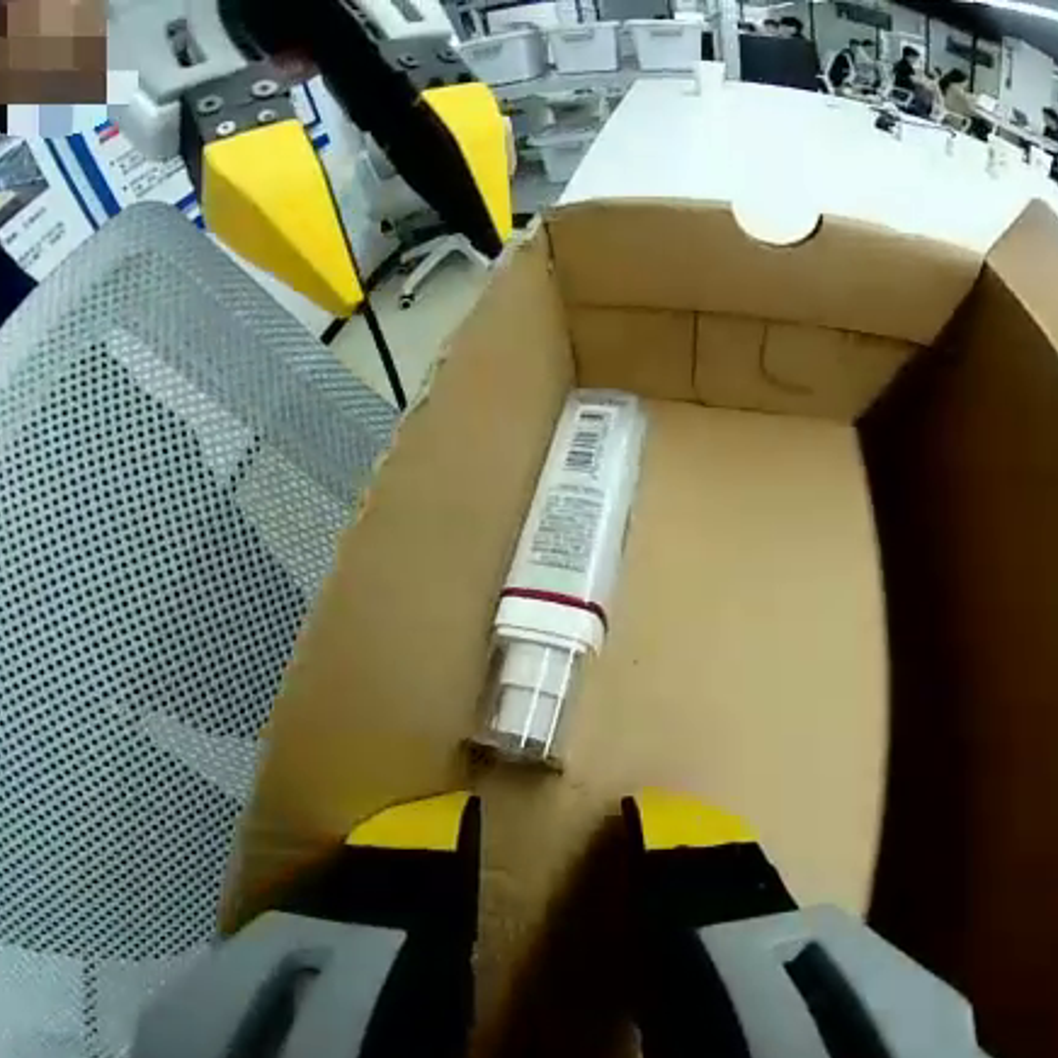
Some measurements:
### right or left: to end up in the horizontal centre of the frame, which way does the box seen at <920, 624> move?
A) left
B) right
A

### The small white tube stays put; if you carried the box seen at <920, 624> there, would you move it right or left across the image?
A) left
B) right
A

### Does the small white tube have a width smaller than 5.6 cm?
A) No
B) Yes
B

